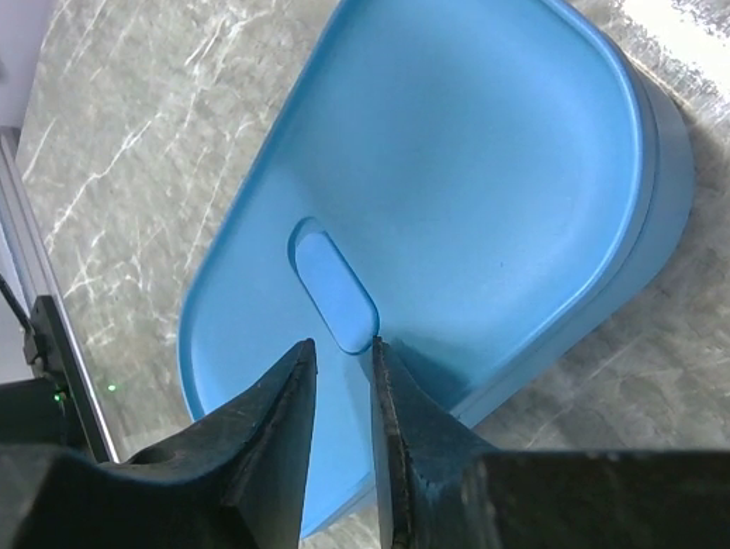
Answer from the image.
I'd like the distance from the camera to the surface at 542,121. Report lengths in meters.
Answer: 0.115 meters
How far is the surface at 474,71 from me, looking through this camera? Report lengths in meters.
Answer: 0.126 meters
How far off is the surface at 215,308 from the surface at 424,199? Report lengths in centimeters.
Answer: 10.3 centimeters
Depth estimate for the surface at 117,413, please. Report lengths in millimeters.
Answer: 392 millimeters
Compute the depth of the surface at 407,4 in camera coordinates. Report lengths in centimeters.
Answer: 13.8 centimeters
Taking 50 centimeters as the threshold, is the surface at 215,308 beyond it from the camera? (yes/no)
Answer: no
